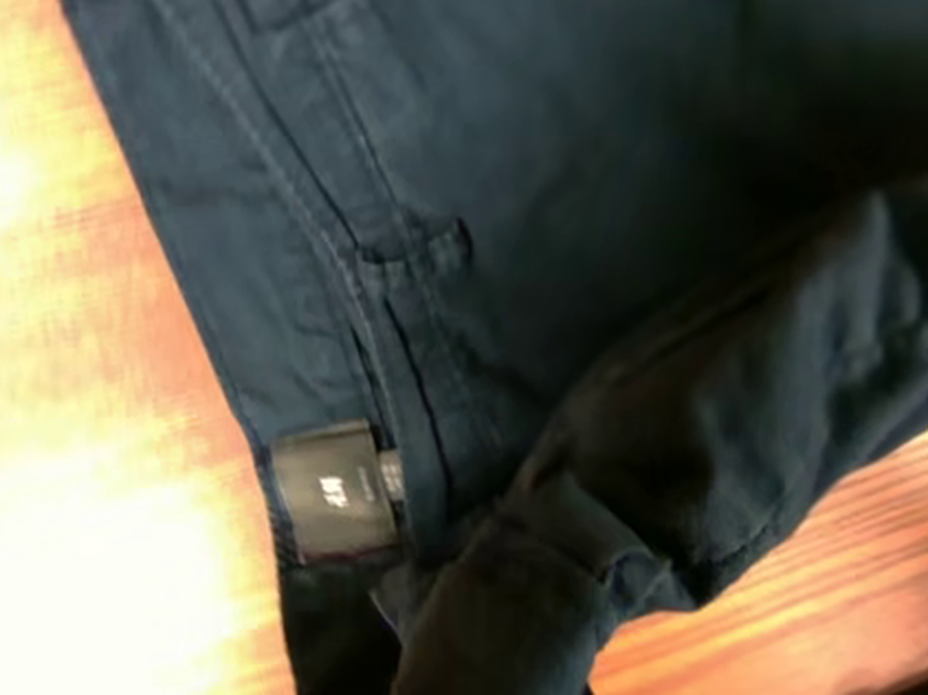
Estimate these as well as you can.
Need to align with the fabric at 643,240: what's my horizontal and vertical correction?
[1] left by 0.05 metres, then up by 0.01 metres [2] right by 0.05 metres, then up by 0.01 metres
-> [2] right by 0.05 metres, then up by 0.01 metres
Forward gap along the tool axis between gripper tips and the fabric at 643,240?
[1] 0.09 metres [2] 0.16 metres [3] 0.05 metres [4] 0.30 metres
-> [2] 0.16 metres
